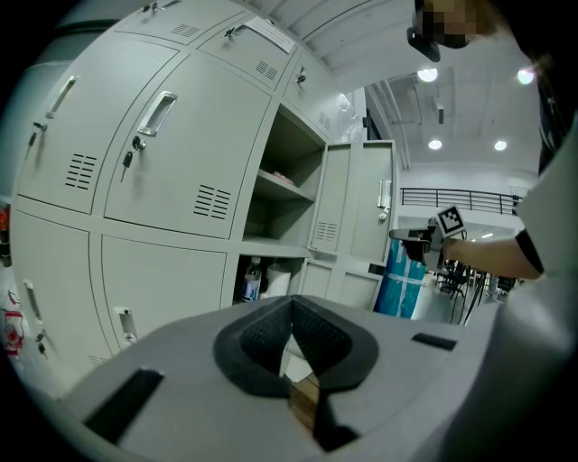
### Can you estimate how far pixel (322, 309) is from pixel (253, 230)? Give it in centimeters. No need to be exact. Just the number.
70

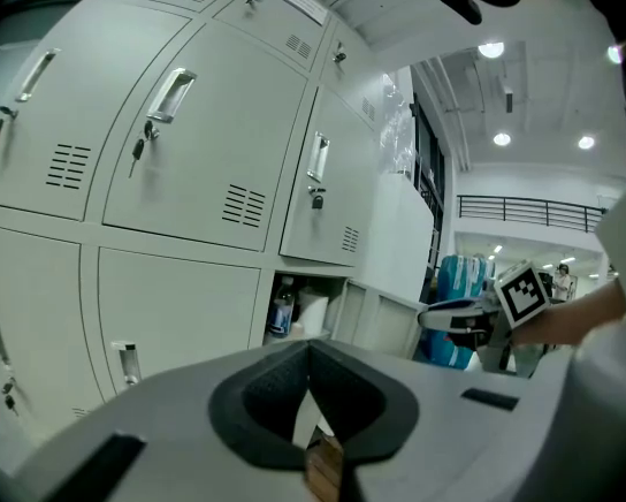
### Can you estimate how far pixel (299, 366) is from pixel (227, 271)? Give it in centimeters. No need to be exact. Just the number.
23

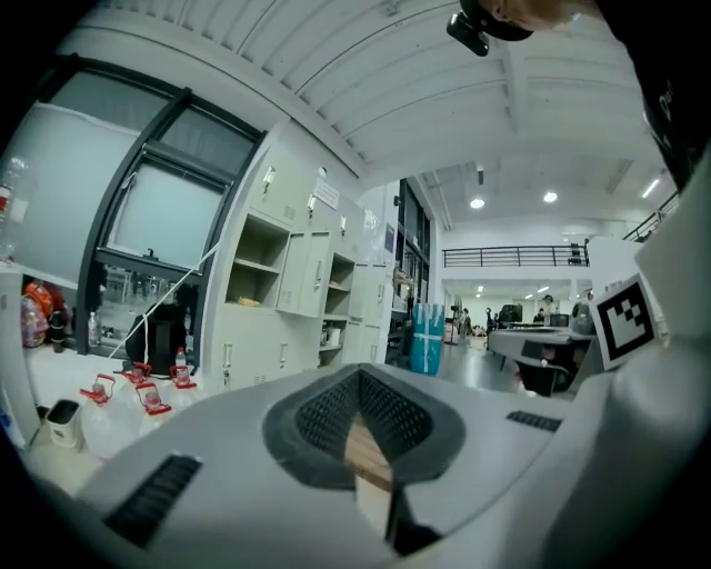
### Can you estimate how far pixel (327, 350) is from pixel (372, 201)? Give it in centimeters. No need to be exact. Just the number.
212

